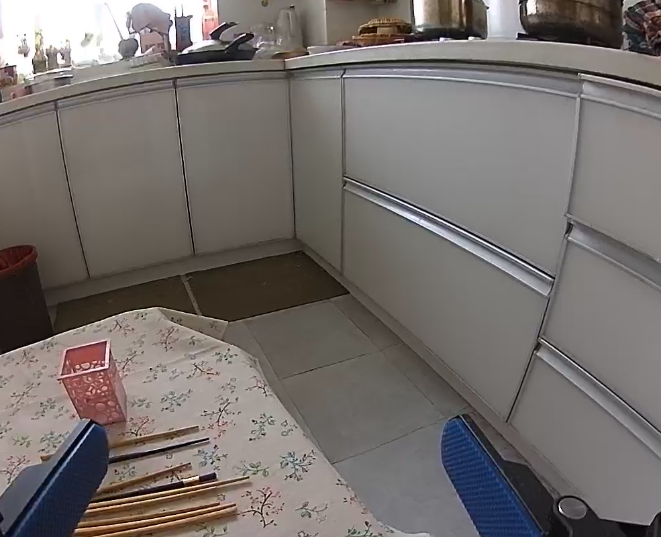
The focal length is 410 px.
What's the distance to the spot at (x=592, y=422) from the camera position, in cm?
55.9 centimetres.
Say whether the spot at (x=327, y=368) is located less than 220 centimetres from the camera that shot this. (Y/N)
Y.
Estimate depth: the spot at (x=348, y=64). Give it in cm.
103.0 centimetres.
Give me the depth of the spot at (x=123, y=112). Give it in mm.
1168 millimetres.
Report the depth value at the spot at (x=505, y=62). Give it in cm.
59.2 centimetres.
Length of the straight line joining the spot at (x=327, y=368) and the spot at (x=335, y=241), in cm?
44.8 centimetres.
